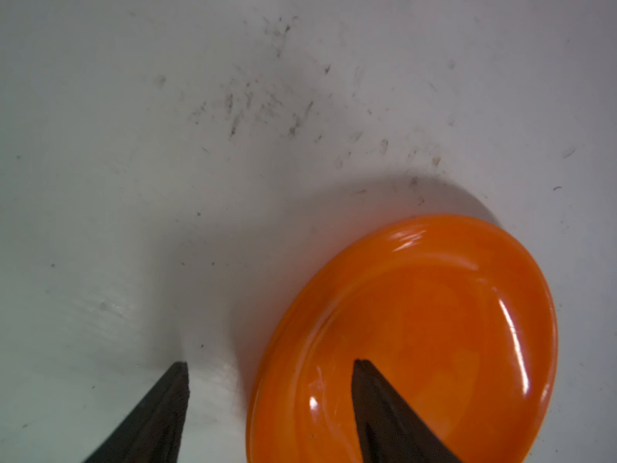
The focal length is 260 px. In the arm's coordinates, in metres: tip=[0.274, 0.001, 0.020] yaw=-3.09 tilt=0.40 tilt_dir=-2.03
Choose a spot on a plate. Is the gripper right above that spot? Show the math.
Plate: pixel (429, 340)
Where the gripper would land: (266, 363)
Gap right in the picture ≈ 0.076 m
Gap up in the picture ≈ -0.001 m
Picture right, in the arm's axes = (cos(yaw), sin(yaw)) = (cos(-3.09), sin(-3.09)) = (-0.999, -0.052)
Picture up, in the arm's axes = (-sin(yaw), cos(yaw)) = (0.052, -0.999)
Move = gap right * picture right + gap up * picture up = 0.076 * (-0.999, -0.052) + (-0.001) * (0.052, -0.999) = (-0.076, -0.003) m
Target = tip + move = (0.274, 0.001) + (-0.076, -0.003) = (0.198, -0.002) m
Distance to move = sqrt((-0.076)^2 + (-0.003)^2) = 0.076 m
Lined up (within 0.02 m)? 0.076 >= 0.02, so no
